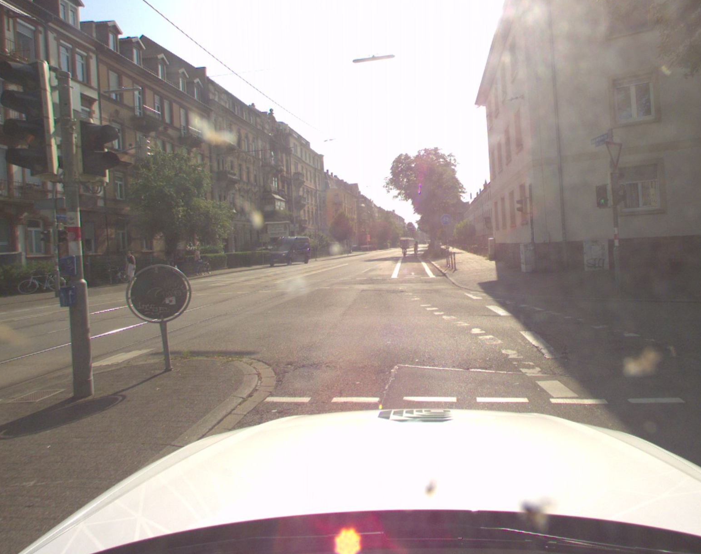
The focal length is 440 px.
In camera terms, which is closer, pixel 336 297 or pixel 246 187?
pixel 336 297

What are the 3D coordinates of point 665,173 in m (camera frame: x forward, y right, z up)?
(13.01, 10.33, 3.32)

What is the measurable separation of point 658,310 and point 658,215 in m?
7.61

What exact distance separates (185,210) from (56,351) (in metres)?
25.4

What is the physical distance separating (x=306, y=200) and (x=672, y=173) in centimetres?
6930

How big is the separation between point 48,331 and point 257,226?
4792 cm

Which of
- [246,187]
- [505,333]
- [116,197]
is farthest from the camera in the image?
[246,187]

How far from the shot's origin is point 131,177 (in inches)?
1239

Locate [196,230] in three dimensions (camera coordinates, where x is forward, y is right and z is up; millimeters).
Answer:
(32450, -10463, 3286)

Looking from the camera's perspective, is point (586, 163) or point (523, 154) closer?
point (586, 163)

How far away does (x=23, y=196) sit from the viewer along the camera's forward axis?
1013 inches

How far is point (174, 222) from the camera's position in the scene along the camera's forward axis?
3052 cm

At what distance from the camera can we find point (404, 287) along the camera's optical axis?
15.1m

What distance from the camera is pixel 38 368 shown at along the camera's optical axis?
686 centimetres

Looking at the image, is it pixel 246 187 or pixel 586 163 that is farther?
pixel 246 187

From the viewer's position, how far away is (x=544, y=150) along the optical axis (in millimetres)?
14926

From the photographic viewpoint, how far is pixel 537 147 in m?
15.1

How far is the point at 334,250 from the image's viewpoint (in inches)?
2837

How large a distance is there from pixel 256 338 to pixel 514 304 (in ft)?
18.7

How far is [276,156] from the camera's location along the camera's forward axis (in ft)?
213

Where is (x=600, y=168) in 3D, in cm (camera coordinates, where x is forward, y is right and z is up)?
(1409, 872, 369)

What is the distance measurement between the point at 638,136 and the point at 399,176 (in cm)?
3994

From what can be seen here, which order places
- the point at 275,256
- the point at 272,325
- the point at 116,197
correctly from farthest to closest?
1. the point at 275,256
2. the point at 116,197
3. the point at 272,325
